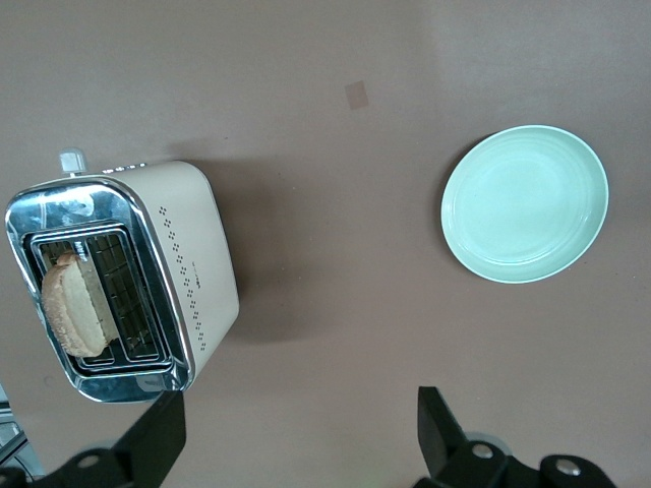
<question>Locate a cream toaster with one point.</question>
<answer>(x=194, y=276)</answer>
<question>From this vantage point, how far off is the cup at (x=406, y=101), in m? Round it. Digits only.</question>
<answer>No cup in this image</answer>
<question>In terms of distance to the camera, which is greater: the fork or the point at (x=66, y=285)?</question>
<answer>Not visible</answer>
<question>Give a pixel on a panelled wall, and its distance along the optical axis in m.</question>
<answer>Panelled wall not found</answer>
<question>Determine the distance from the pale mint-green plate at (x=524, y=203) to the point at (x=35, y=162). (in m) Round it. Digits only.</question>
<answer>0.67</answer>
